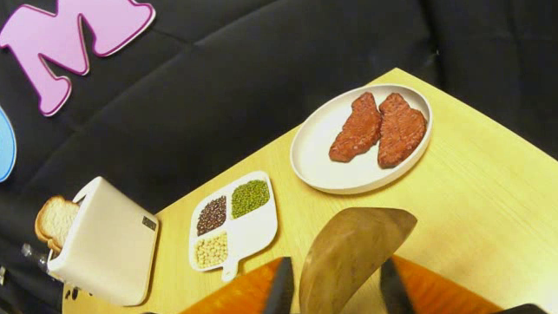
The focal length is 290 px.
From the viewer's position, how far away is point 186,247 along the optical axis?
42.2 centimetres

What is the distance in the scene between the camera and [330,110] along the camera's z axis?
43.9 centimetres

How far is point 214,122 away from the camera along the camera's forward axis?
58.8cm

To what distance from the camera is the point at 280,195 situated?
389mm

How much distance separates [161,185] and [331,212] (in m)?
0.465

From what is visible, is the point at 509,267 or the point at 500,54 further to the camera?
the point at 500,54

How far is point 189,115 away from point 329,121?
0.999 feet

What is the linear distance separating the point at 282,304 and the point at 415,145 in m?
0.266

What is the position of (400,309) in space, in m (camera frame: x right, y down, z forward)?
(0.043, 0.068, 0.084)

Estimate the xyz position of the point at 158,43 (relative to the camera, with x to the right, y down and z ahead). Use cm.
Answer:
(-25.0, -24.3, 47.0)

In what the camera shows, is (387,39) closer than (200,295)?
No

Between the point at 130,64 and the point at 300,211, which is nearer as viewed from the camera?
the point at 300,211

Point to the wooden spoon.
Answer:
(343, 256)

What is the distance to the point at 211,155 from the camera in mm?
624

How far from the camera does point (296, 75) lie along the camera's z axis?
22.94 inches

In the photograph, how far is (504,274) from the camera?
157mm

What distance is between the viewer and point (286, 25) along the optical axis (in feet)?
1.699

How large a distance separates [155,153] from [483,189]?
0.608m
